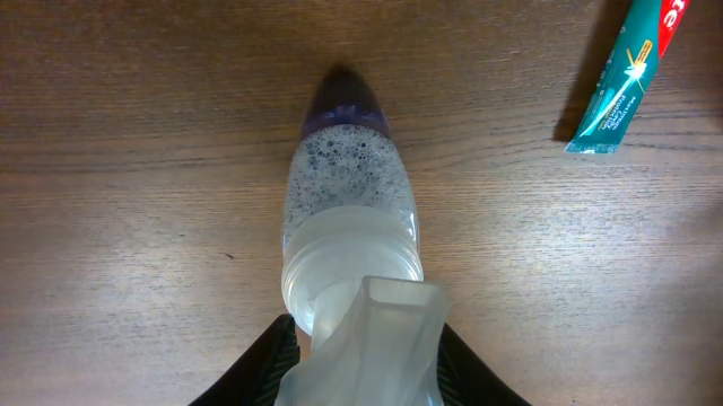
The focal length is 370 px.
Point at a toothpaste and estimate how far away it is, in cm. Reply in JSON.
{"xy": [653, 17], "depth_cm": 17.3}
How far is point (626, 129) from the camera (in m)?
0.208
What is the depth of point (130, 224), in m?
0.235
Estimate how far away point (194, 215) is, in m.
0.234
